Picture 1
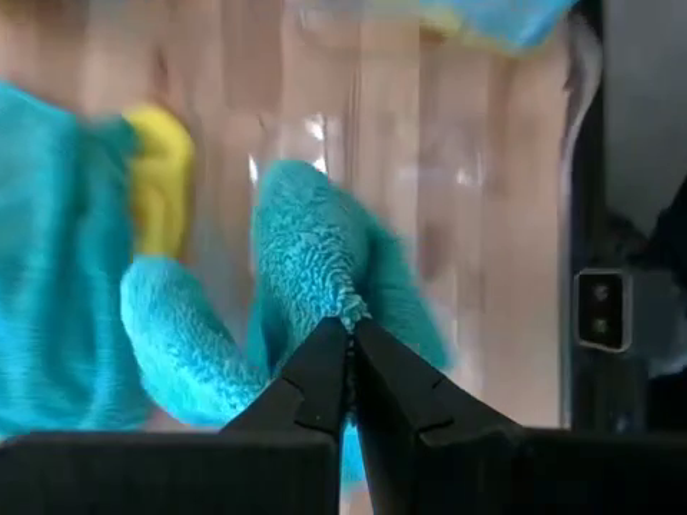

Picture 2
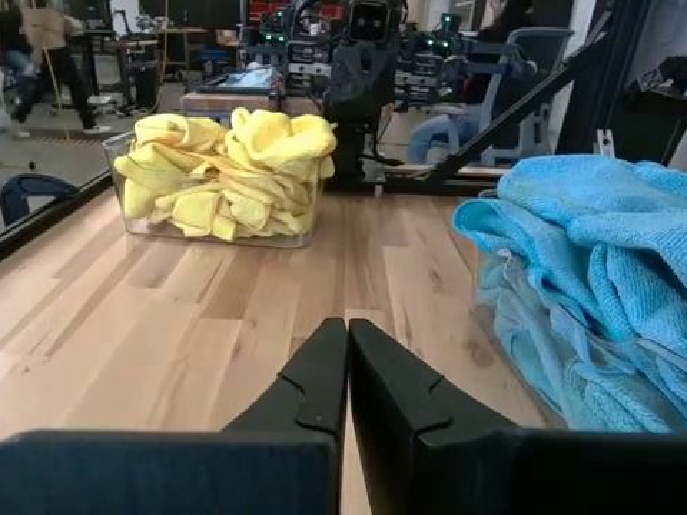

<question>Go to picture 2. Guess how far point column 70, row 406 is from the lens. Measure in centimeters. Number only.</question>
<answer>29.2</answer>
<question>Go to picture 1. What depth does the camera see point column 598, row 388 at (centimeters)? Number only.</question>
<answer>28.3</answer>
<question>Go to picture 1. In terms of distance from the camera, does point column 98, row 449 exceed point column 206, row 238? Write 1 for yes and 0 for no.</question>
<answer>0</answer>
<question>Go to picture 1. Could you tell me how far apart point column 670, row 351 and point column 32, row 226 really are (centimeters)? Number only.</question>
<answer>32.1</answer>
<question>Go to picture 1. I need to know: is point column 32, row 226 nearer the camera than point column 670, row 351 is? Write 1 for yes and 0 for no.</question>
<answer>1</answer>
